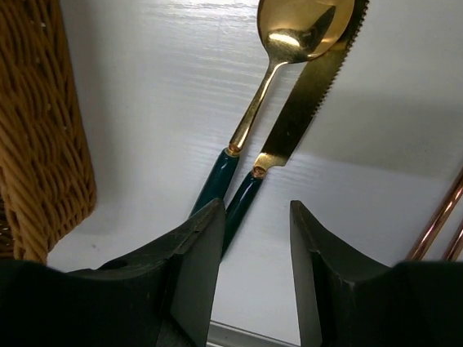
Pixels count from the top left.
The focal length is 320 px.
the spoon at pixel column 305, row 8 distance (gripper tips)	9.2 cm.
lateral correction for the serrated knife at pixel column 309, row 92	Right.
the teal utensil handle at pixel column 222, row 172 vs the wicker tray at pixel column 47, row 189 closer to fingers	The teal utensil handle.
jaw tips to the serrated knife at pixel column 309, row 92 forward along the approach axis	5.0 cm.
